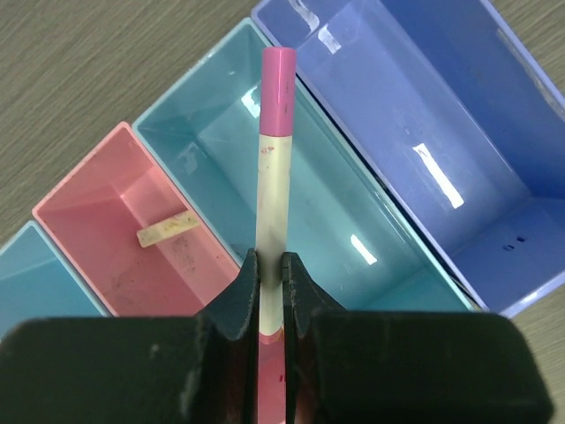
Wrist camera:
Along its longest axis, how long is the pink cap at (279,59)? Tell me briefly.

It's about 1.2 inches long.

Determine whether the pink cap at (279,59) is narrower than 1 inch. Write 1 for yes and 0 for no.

1

